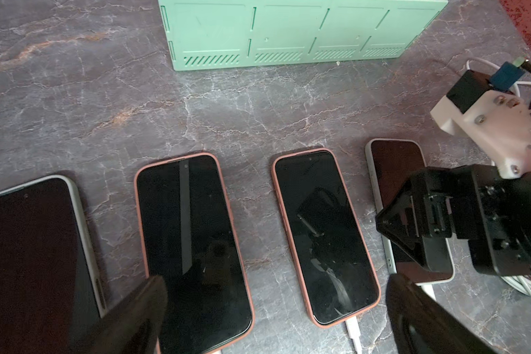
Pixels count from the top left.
Operator: How far is the pink-cased phone at (283, 214) from the end effector fingertips?
[A] 7.1cm
[B] 42.4cm
[C] 12.9cm
[D] 23.4cm
Robot: [C] 12.9cm
